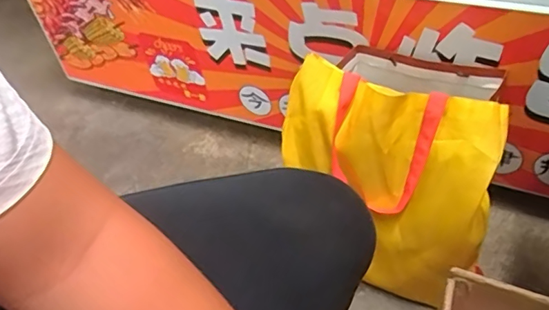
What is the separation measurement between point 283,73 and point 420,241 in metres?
0.466

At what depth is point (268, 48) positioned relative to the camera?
3.287 feet

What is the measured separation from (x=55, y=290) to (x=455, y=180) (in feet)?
1.718

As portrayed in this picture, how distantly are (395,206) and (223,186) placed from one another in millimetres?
353

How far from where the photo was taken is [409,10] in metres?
0.788

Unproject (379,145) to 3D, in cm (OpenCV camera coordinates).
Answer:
(15.6, -1.4, 71.5)

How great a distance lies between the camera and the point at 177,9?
3.485 ft

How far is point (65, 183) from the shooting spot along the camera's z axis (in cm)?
31.7

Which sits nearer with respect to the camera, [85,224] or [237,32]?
[85,224]

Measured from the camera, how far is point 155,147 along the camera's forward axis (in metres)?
1.351

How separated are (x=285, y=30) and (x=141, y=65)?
0.482 m

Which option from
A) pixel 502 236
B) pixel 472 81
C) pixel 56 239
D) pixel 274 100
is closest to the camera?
pixel 56 239

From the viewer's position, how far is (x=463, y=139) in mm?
664

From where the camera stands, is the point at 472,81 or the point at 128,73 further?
the point at 128,73

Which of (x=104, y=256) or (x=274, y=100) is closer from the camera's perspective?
(x=104, y=256)

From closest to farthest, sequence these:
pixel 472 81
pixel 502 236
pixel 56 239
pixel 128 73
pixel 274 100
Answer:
pixel 56 239, pixel 472 81, pixel 502 236, pixel 274 100, pixel 128 73

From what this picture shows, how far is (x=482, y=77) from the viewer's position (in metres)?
0.792

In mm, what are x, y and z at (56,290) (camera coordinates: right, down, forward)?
(-132, 83, 325)

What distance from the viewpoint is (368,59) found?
88.6 cm

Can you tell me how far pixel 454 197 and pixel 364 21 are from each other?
1.150 ft

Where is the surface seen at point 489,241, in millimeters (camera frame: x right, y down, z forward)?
(424, 172, 934)

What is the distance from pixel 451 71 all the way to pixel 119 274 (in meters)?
0.652

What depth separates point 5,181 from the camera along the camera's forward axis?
0.283 metres
